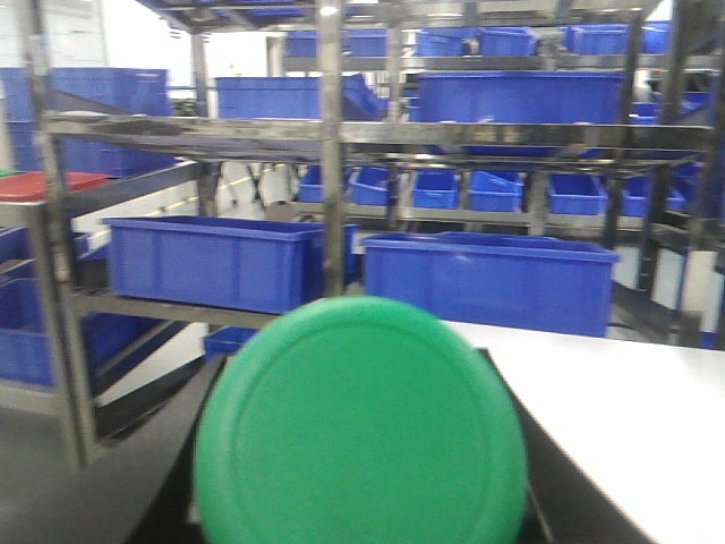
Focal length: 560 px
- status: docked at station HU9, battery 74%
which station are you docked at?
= i'm docked at station HU9.
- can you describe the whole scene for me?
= it looks like a storage or work area with metal shelving full of blue plastic bins in different sizes. a flat white surface sits in front of the shelves, and something red is on a shelf at the left. a big round green thing fills the lower middle of the view, right up close.
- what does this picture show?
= a round green object close to the camera, with a white surface and metal racks of blue bins behind it.
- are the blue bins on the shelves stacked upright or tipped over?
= they're upright
- I'd like to know which is nearer the camera: the green button located at [360, 425] or the red tray located at [20, 187].
= green button
